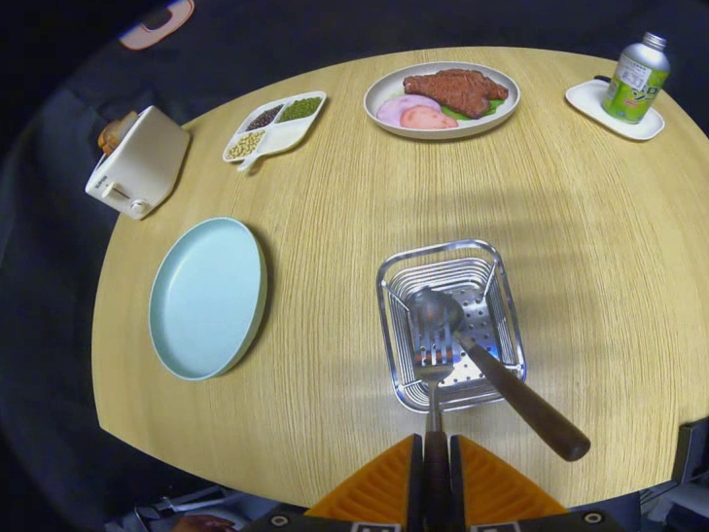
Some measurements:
How far from the camera would you say pixel column 516, row 306 is? 24.1 centimeters.
What's the z-distance of pixel column 299, row 457 from the camera? 26.9 centimeters.
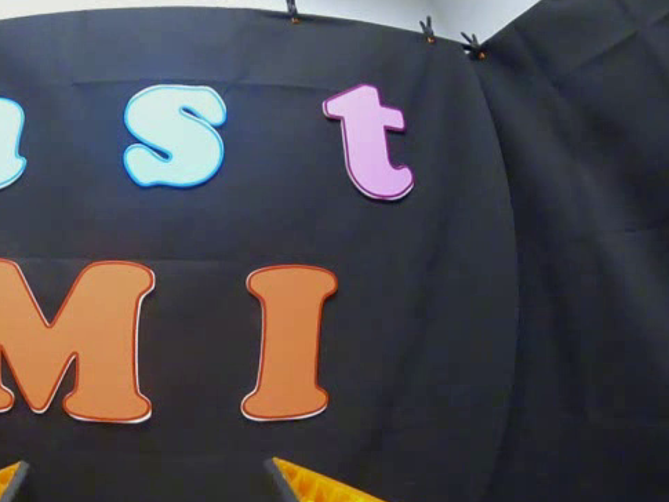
How far from the camera would you say pixel column 448, row 268 is? 94.2 centimeters.
What's the z-distance of pixel column 240, row 448 from the camera? 70.7 centimeters.
